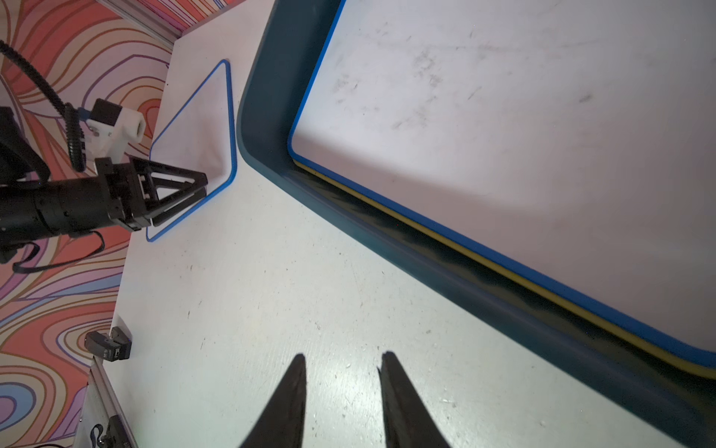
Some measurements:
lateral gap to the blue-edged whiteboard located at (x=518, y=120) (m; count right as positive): 0.095
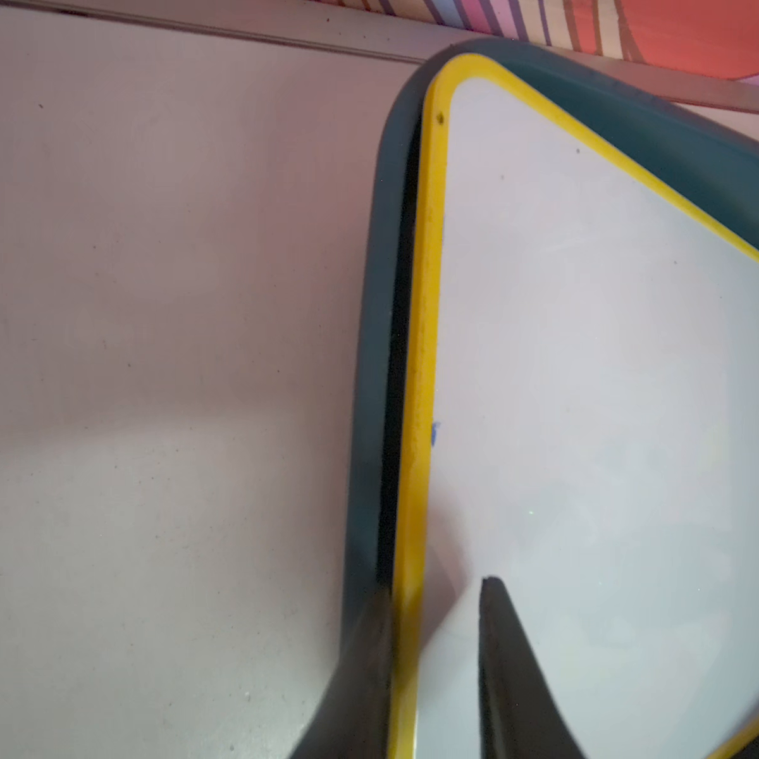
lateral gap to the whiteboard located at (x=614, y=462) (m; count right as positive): 0.064
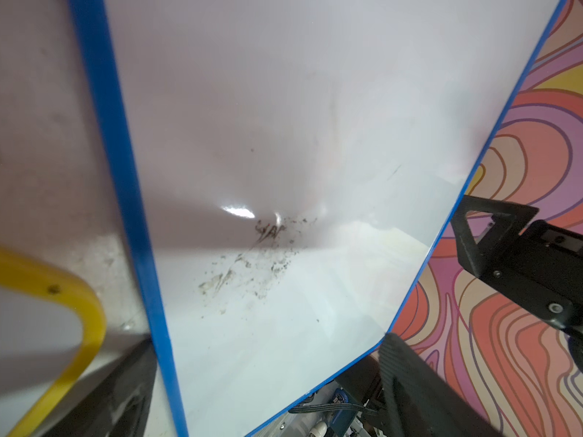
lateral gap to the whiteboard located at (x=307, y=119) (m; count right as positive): 0.016
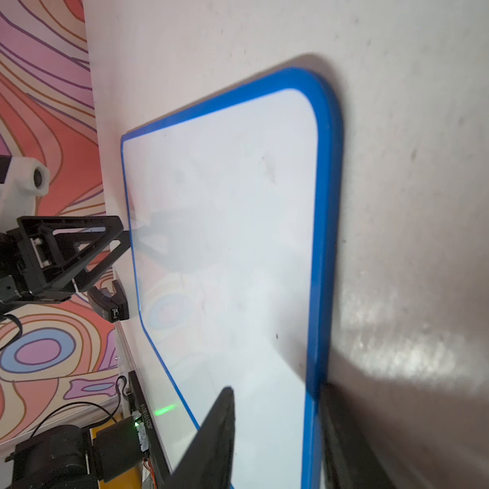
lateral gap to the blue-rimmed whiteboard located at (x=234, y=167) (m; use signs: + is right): -0.021
